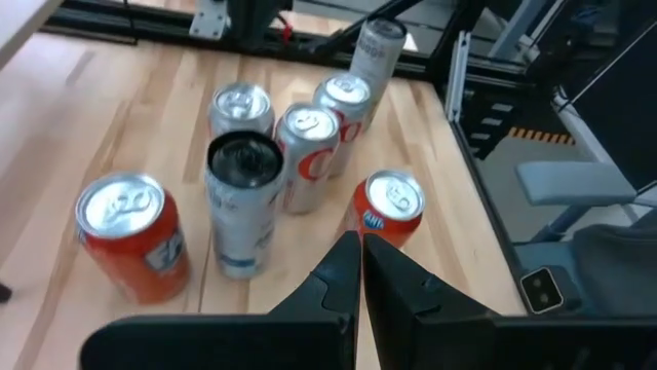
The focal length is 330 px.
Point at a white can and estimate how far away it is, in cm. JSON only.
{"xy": [382, 39], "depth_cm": 39.7}
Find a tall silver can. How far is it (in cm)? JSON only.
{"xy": [244, 169], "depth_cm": 22.8}
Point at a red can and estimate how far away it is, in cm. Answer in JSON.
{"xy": [126, 211], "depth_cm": 22.7}
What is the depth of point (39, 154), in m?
0.372
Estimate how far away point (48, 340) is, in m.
0.273
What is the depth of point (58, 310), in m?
0.287
